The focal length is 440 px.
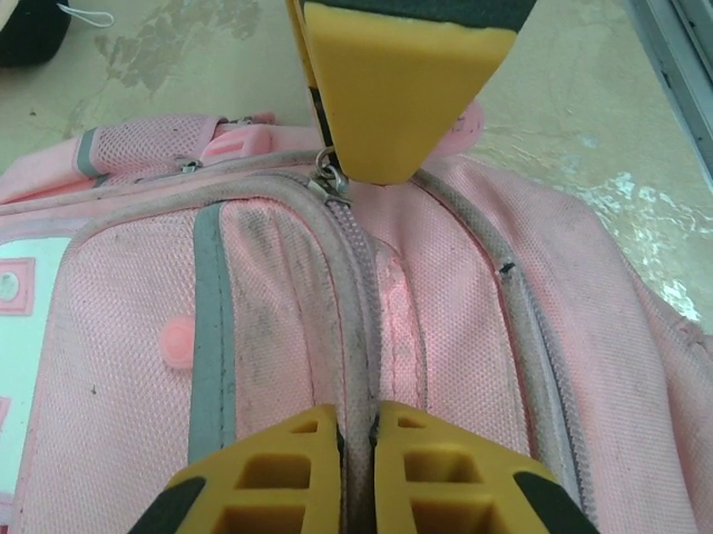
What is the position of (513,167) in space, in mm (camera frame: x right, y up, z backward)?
(86, 54, -234)

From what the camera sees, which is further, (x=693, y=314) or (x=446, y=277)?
(x=693, y=314)

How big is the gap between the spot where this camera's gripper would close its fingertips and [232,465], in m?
0.034

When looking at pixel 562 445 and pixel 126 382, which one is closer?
pixel 562 445

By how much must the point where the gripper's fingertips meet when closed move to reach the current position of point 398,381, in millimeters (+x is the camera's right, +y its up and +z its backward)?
(10, 4, -23)

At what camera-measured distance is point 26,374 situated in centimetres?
16.0

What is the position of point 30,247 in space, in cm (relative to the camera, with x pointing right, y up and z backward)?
(-13.5, 0.8, -18.1)

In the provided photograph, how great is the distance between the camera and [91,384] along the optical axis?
0.456ft

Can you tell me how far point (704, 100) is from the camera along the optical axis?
8.51 inches

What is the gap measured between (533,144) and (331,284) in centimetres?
18.3

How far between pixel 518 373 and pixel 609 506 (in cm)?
3.8

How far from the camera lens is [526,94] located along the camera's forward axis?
0.247 meters

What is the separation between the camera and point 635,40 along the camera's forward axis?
0.238m

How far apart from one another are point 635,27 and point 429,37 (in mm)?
253

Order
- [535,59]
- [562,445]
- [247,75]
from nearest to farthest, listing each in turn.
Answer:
[562,445] → [535,59] → [247,75]

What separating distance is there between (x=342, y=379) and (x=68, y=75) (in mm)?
437

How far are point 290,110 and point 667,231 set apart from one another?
0.753ft

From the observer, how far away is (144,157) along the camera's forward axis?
0.614 feet

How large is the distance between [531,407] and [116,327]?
12.6cm

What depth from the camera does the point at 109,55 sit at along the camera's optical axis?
0.381m

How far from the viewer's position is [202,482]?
0.203 ft

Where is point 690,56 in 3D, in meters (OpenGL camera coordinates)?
(0.176, 0.110, -0.226)

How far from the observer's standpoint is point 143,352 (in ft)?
0.439

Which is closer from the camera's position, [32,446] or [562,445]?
[562,445]

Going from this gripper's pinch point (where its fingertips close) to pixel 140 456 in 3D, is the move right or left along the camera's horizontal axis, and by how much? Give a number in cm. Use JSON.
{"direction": "left", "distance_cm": 6.4}

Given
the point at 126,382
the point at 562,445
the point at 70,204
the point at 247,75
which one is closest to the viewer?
the point at 562,445

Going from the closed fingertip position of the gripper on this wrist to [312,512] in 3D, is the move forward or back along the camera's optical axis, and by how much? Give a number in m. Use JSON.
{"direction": "back", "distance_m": 0.038}
